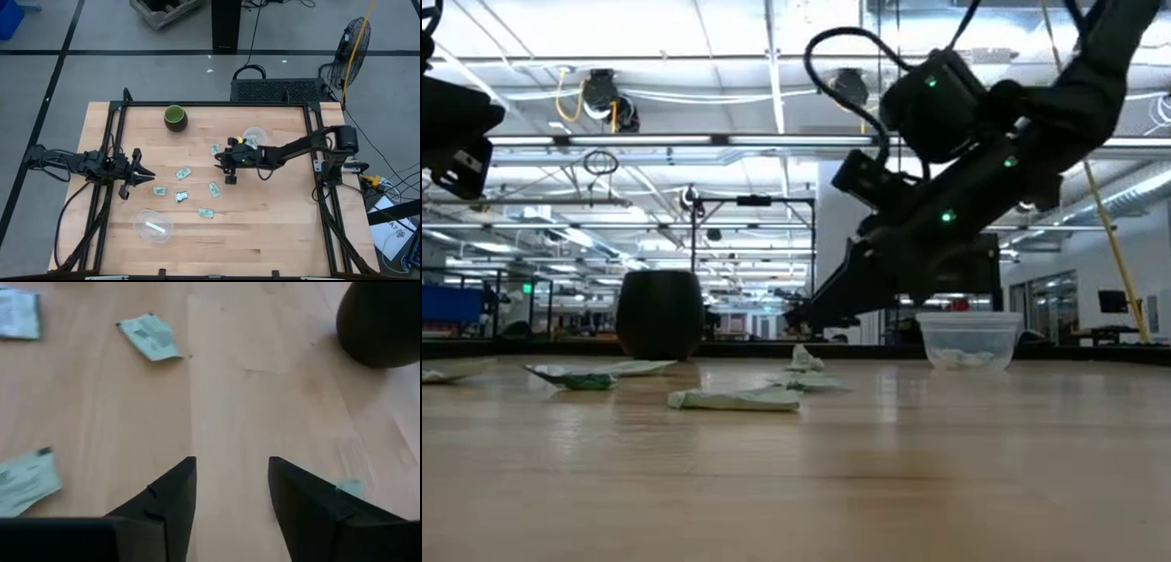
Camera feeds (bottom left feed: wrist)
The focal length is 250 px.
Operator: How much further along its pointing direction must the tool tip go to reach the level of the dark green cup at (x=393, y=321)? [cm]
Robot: 13.5 centimetres.
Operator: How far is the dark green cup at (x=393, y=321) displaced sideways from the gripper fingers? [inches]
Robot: Right 5.8 inches.
